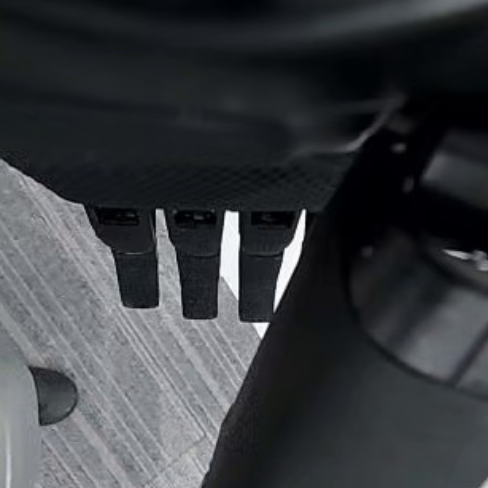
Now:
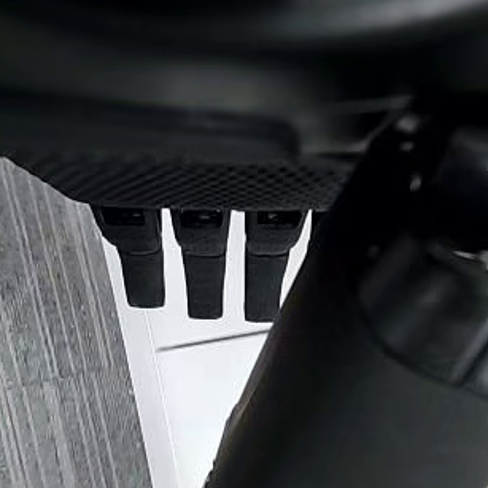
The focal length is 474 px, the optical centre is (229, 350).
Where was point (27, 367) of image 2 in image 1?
hidden
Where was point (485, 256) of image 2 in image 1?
on the gripper
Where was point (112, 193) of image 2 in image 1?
on the gripper
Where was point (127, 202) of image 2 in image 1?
on the gripper
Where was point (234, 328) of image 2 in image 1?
hidden
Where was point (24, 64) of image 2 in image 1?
on the gripper
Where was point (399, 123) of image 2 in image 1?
on the gripper
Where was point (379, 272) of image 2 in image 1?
on the gripper
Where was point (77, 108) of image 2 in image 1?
on the gripper
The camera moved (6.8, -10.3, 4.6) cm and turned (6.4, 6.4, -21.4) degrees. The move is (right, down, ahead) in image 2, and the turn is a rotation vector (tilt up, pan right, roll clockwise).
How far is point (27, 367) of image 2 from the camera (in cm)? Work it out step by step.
In image 1: hidden, so can't triangulate
Depth ≈ 55.2 cm
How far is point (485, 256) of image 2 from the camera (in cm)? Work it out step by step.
In image 1: it moves with the camera, so can't triangulate
Depth ≈ 4.2 cm
